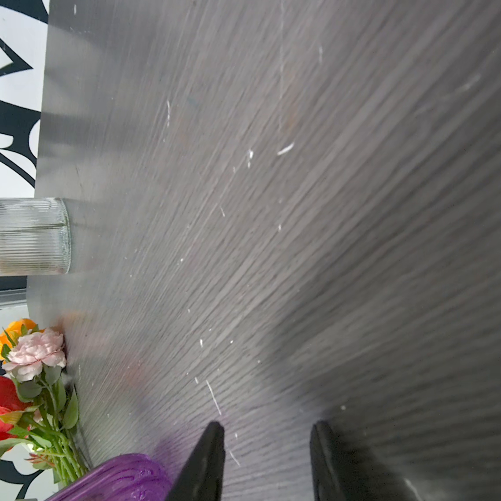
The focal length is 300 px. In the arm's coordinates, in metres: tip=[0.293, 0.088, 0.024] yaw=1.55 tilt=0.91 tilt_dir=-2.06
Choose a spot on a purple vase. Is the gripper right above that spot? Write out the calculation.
Purple vase: at (117, 496)
Going straight down, the gripper lands at: (298, 418)
Offset right in the image ≈ -0.107 m
Offset up in the image ≈ -0.079 m
Image right, in the arm's axes = (cos(yaw), sin(yaw)) = (cos(1.55), sin(1.55)) = (0.021, 1.000)
Image up, in the arm's axes = (-sin(yaw), cos(yaw)) = (-1.000, 0.021)
Move = offset right · image right + offset up · image up = -0.107 · (0.021, 1.000) + (-0.079) · (-1.000, 0.021) = (0.077, -0.109) m
Goal = tip + move = (0.293, 0.088) + (0.077, -0.109) = (0.370, -0.021) m
Distance to move = √(0.077² + (-0.109)²) = 0.133 m
Lined up (within 0.02 m)? 0.133 ≥ 0.02, so no
